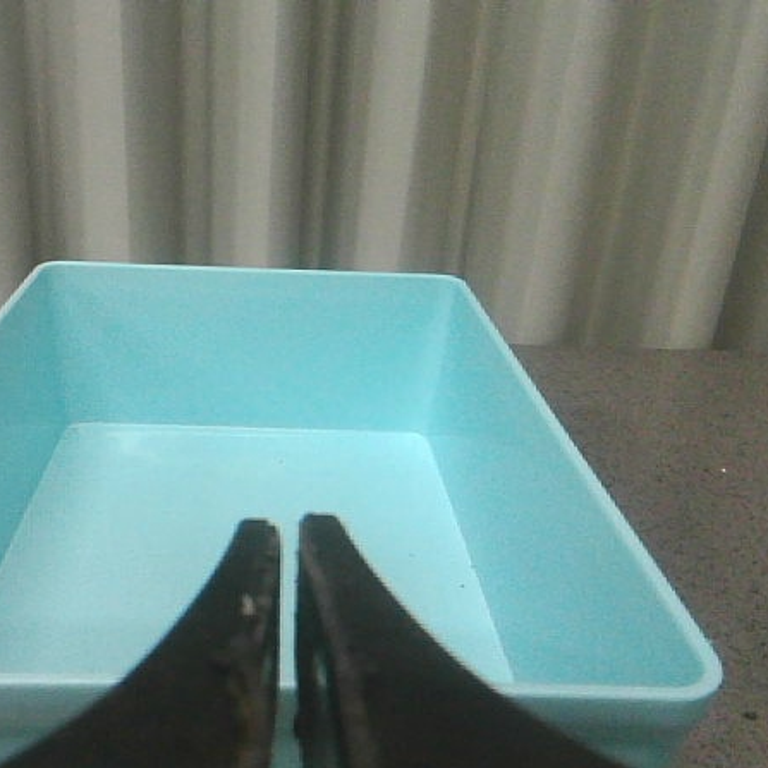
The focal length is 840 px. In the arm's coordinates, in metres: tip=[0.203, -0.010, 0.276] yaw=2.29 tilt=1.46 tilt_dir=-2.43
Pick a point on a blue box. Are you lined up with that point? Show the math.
Blue box: at (134, 411)
Spot straight below the gripper: below the picture
Error right in the picture ≈ -0.065 m
Error up in the picture ≈ 0.340 m
Picture right, in the arm's axes = (cos(yaw), sin(yaw)) = (cos(2.29), sin(2.29)) = (-0.659, 0.752)
Picture up, in the arm's axes = (-sin(yaw), cos(yaw)) = (-0.752, -0.659)
Move = error right × picture right + error up × picture up = -0.065 × (-0.659, 0.752) + 0.340 × (-0.752, -0.659) = (-0.213, -0.273) m
Target = tip + move = (0.203, -0.010) + (-0.213, -0.273) = (-0.010, -0.283) m
Length of the move = √((-0.213)² + (-0.273)²) = 0.346 m
Lined up (within 0.02 m)? 0.346 ≥ 0.02, so no
